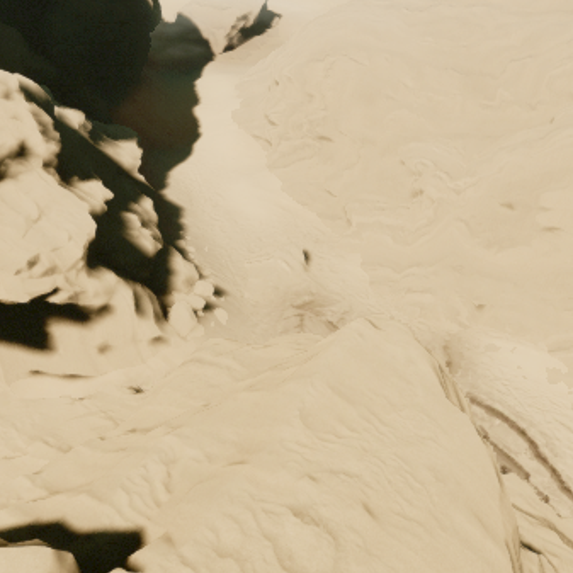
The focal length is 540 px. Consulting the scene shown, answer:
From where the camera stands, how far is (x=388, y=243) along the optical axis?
32.0 metres

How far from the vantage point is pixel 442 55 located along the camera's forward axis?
3300 cm

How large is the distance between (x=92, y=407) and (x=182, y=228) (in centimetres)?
2043

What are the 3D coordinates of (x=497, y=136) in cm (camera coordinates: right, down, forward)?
(1133, -833, 3107)

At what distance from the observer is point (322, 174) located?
35.9m

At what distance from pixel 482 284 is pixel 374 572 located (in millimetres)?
23119

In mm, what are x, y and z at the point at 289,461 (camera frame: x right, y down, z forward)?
(-6, 2724, 8903)

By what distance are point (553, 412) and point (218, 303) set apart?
15595mm

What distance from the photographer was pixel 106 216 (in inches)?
951

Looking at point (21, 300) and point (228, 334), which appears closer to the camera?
point (21, 300)

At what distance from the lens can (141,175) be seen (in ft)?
109

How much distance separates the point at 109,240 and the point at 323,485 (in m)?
17.8

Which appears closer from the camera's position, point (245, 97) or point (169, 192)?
point (169, 192)

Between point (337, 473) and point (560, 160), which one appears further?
point (560, 160)

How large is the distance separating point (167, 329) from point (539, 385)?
17013mm

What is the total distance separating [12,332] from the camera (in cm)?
2083

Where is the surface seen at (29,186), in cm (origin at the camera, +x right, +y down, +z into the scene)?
(-1022, -400, 2022)

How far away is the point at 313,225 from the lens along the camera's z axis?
3537 centimetres

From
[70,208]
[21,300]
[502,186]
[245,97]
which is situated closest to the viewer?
[21,300]

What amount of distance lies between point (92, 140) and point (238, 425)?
84.5ft

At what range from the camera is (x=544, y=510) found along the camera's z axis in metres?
16.0

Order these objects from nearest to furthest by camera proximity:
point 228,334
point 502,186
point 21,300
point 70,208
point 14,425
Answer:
point 14,425, point 21,300, point 70,208, point 228,334, point 502,186

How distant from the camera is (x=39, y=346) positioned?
69.3ft
